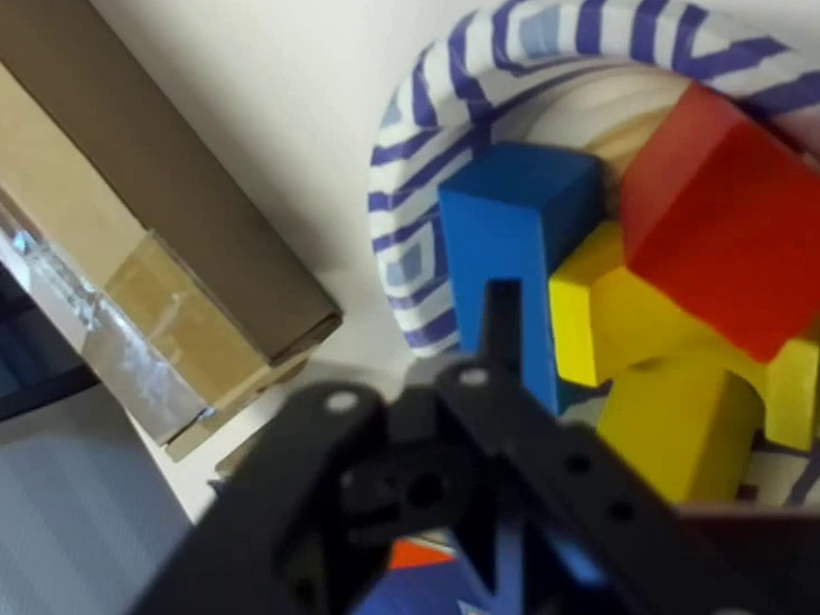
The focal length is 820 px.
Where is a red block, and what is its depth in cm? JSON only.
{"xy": [750, 238], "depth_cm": 14.5}
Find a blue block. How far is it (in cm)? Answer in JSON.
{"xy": [521, 199], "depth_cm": 17.8}
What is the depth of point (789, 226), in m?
0.14
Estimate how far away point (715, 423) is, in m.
0.17
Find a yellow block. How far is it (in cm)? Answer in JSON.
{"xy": [680, 417], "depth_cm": 16.6}
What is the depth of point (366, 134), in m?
0.26
